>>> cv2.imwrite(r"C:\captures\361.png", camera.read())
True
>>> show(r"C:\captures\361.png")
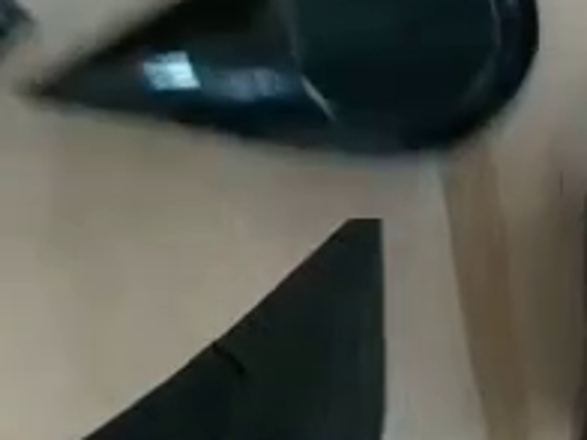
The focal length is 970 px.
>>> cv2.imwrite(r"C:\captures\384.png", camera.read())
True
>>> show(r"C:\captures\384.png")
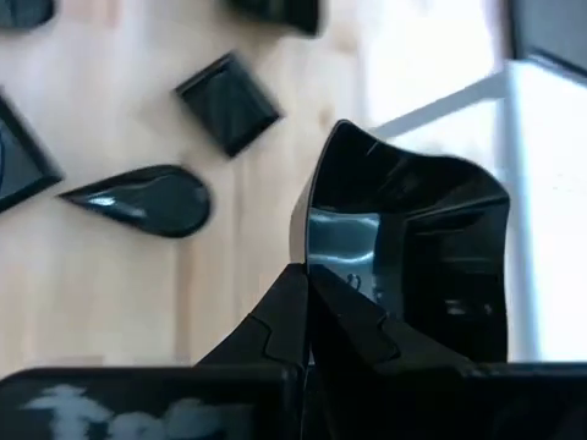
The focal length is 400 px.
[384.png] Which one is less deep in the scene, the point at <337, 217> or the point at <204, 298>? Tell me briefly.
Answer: Looks like the point at <337, 217>.
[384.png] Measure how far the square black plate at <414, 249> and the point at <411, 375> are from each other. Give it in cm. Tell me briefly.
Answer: 10.0 cm
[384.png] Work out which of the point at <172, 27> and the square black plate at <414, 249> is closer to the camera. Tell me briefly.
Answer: It looks like the square black plate at <414, 249> is nearer.
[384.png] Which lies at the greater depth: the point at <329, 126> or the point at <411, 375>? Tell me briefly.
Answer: The point at <329, 126> is farther.
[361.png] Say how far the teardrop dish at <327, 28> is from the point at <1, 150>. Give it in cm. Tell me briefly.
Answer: That's roughly 6.1 cm.
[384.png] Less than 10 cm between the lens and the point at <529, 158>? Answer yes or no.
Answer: No
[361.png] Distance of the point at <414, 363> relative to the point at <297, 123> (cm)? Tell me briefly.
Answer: The distance is about 5.4 cm.
